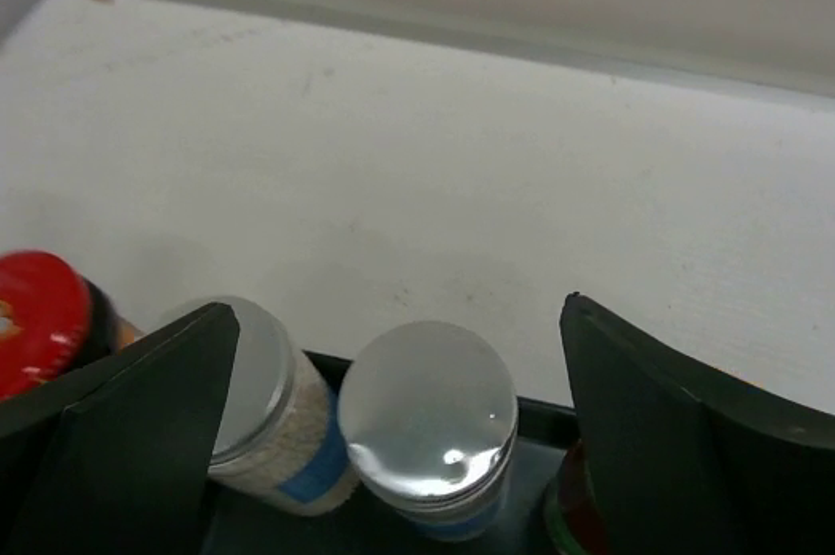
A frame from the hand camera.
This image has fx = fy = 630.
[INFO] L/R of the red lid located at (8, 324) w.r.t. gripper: left
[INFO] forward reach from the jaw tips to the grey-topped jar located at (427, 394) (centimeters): 1
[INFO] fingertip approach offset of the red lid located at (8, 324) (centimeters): 5
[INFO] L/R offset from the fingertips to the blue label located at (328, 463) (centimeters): 3 left
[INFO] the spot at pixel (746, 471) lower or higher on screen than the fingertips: lower
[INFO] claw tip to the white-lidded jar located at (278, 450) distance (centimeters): 11
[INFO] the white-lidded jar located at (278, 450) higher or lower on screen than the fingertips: lower
